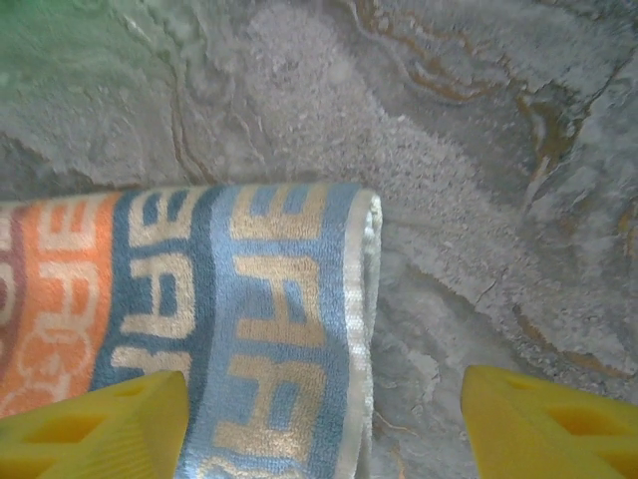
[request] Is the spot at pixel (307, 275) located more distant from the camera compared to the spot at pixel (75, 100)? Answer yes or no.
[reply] no
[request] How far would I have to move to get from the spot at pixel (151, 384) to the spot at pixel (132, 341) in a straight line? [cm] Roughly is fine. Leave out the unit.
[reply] 10
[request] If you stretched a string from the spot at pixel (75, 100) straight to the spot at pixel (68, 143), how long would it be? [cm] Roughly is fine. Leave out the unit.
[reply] 3
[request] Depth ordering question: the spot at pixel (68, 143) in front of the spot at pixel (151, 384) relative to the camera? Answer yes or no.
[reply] no
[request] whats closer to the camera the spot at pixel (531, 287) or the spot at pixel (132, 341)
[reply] spot at pixel (531, 287)
